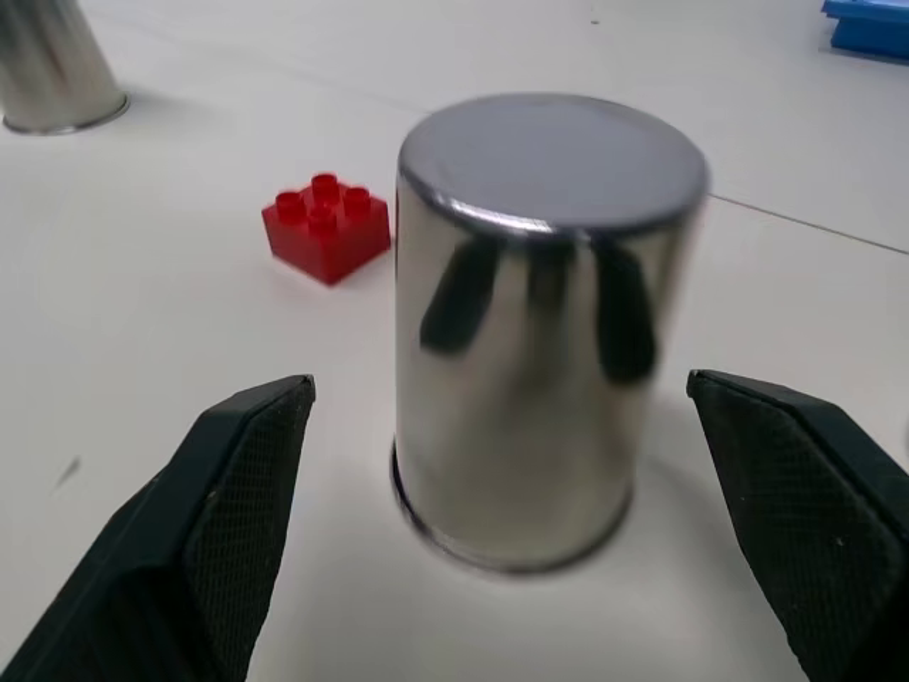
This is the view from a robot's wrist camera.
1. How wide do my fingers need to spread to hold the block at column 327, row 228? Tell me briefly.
0.043 meters wide.
